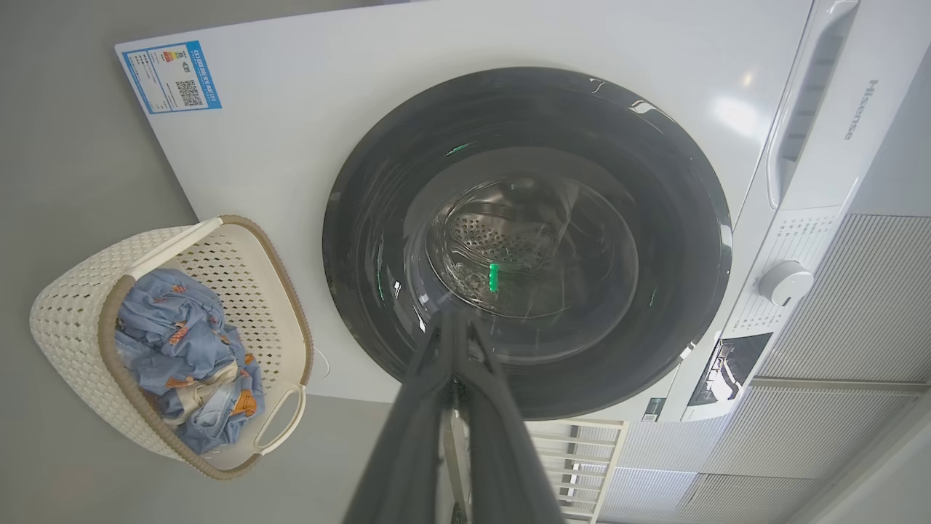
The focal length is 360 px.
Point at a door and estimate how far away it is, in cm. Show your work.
Location: (363, 217)
Edge pixels: (336, 179), (721, 297)
Apparent span = √((721 - 336)² + (297 - 179)²) = 403 px
Actual span ≈ 44.1 cm
Depth = focal length × actual span / apparent span = 360 × 44.1 / 403 = 39.4 cm
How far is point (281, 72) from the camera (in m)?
0.356
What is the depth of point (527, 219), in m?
0.468
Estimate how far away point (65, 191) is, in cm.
34.5
